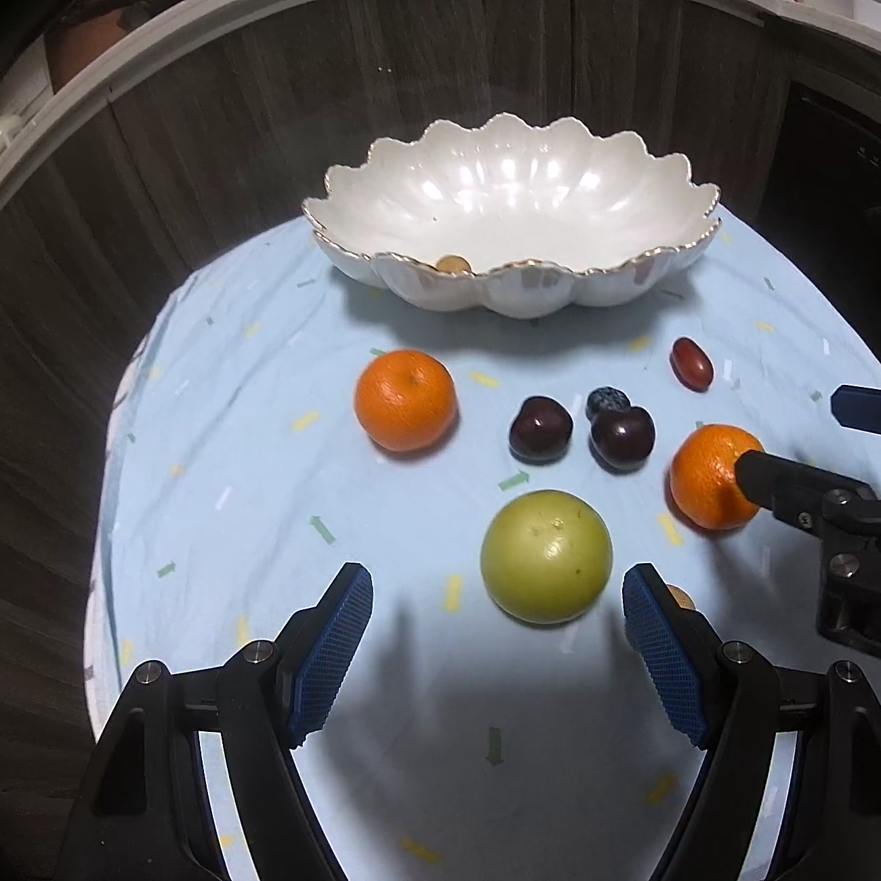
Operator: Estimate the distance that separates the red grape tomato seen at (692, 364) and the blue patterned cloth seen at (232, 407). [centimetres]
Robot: 26.7 cm
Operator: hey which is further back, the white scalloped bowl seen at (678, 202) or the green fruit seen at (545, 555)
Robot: the white scalloped bowl
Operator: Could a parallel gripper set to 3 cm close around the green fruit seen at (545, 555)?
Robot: no
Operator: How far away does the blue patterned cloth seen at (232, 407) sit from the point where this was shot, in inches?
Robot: 8.5 in
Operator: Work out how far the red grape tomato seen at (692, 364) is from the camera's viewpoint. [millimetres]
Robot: 199 mm
